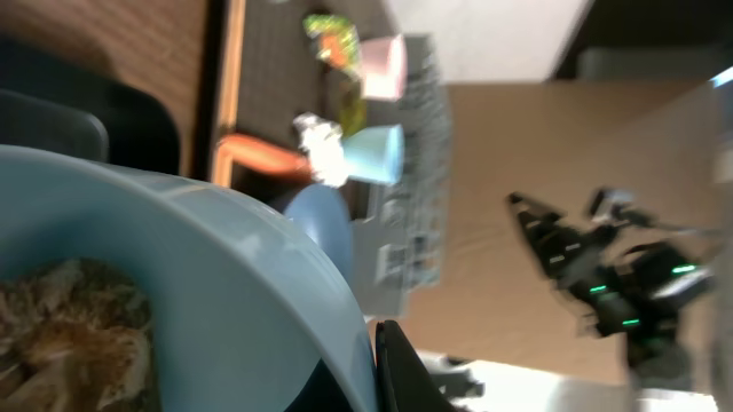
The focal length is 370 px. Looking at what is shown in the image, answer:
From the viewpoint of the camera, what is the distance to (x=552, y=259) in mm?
411

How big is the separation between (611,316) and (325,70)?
462 mm

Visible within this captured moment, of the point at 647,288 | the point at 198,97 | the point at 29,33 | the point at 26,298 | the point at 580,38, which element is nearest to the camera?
the point at 26,298

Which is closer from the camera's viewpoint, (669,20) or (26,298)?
(26,298)

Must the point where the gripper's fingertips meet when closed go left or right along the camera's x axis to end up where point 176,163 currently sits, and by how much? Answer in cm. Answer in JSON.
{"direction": "left", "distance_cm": 10.3}

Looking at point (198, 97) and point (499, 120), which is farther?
point (499, 120)

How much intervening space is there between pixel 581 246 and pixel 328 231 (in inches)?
11.07

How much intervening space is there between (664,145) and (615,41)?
11.68 inches

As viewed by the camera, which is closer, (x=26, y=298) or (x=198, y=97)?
(x=26, y=298)

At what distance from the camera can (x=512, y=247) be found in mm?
1059

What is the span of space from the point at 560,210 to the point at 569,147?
0.174 meters

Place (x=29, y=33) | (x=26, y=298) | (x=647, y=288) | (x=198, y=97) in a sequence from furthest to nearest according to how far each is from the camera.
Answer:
(x=647, y=288) → (x=198, y=97) → (x=29, y=33) → (x=26, y=298)

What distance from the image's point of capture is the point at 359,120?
448 mm

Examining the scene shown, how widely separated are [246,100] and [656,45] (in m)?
1.070

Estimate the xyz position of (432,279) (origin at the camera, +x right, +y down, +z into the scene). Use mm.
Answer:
(175, 204, 1038)

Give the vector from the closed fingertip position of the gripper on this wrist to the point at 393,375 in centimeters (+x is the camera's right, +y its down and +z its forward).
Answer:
(0.5, -0.5, -3.2)

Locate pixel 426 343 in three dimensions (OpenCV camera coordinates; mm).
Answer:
(174, 419, 1132)

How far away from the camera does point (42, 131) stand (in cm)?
17.2

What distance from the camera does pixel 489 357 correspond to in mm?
1076

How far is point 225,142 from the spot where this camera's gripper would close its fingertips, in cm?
21.5

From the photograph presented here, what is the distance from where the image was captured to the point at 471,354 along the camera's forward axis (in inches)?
42.94

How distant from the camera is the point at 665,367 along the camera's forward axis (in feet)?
1.403

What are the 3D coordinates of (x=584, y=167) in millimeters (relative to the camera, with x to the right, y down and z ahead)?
(582, -106, 1000)

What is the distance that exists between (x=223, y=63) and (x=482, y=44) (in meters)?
0.758

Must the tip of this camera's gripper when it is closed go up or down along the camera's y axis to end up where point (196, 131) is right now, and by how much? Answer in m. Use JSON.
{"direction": "up", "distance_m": 0.088}

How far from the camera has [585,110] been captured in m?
1.000

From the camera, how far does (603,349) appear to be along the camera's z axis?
98.8cm
